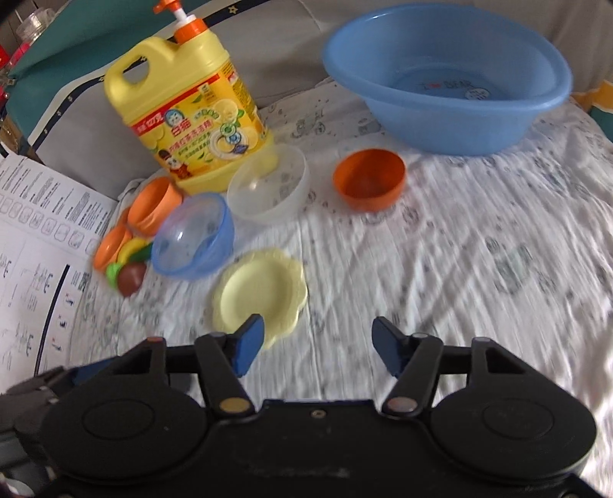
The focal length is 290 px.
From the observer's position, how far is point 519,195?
21.0cm

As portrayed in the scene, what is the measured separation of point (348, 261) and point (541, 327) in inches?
6.68

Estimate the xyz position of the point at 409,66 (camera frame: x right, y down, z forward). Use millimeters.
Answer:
(134, -272, 334)

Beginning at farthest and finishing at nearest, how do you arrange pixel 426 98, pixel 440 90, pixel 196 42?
pixel 440 90, pixel 196 42, pixel 426 98

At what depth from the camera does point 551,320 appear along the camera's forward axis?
0.153 metres

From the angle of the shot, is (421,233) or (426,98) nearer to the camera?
(426,98)

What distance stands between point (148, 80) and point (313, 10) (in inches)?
9.92

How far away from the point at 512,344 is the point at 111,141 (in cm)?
69.5

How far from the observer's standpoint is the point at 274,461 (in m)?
0.041

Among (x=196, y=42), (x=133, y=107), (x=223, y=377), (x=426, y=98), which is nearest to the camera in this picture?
(x=223, y=377)

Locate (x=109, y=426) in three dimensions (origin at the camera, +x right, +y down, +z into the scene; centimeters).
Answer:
(-4.3, 3.6, 3.9)

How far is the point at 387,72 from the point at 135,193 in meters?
0.499

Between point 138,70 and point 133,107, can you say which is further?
point 138,70

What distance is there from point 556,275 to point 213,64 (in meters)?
0.362

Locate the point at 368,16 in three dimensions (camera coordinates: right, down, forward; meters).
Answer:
(0.068, -0.316, 0.277)

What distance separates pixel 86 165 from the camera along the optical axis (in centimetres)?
48.0

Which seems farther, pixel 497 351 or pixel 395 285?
pixel 395 285

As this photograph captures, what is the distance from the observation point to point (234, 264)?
0.280 meters

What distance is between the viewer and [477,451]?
3.7 centimetres

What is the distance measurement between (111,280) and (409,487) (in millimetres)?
425

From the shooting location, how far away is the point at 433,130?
22.6cm

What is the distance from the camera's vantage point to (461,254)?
20.8 cm

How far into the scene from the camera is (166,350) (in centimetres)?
7.9
